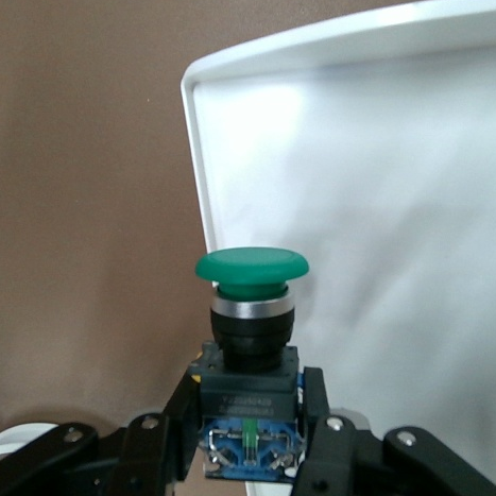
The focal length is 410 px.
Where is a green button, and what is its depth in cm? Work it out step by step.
Position in the image: (251, 273)
Endpoints: (197, 274), (305, 274)
Apparent span = 305 - 197 = 108 px
Actual span ≈ 4.0 cm
Distance = focal length * actual span / apparent span = 410 * 4.0 / 108 = 15.2 cm
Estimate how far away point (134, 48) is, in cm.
25.1
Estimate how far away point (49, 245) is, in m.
0.299
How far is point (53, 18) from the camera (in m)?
0.251
